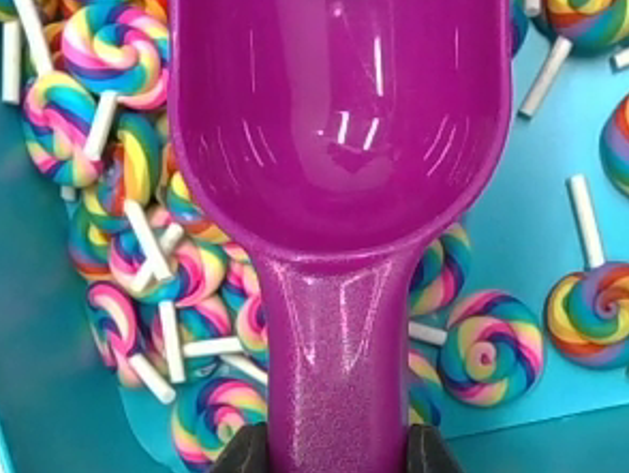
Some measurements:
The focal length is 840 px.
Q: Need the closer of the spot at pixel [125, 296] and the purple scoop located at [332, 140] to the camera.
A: The purple scoop located at [332, 140].
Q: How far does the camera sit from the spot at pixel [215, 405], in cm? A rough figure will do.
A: 20 centimetres.
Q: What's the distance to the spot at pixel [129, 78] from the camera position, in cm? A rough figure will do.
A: 19 centimetres.
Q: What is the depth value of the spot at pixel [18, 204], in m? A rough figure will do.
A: 0.19 metres.
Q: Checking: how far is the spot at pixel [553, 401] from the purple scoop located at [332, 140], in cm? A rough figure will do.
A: 8 centimetres.
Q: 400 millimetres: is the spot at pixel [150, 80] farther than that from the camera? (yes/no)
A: No.
